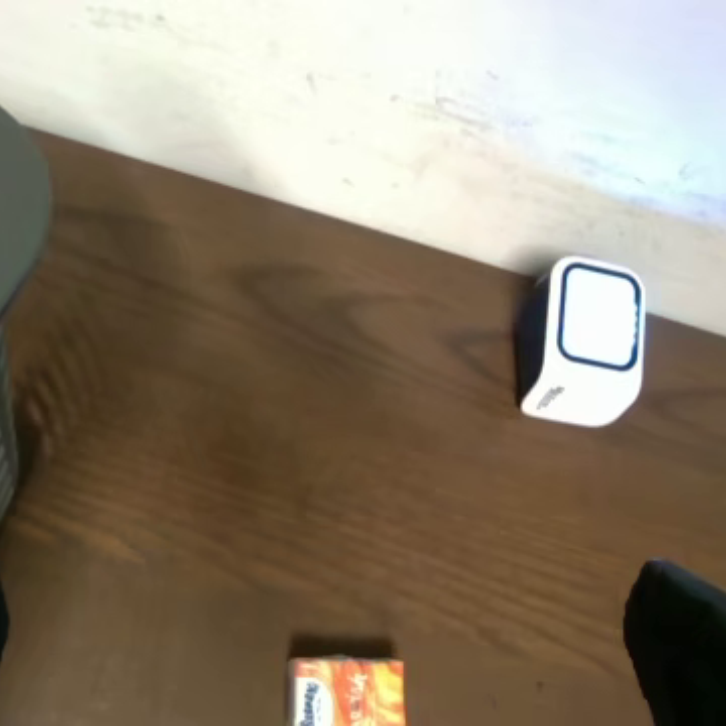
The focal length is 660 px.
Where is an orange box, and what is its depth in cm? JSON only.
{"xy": [349, 692], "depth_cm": 40.3}
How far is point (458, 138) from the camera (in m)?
0.535
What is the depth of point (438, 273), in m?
0.625
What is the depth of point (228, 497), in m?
0.478
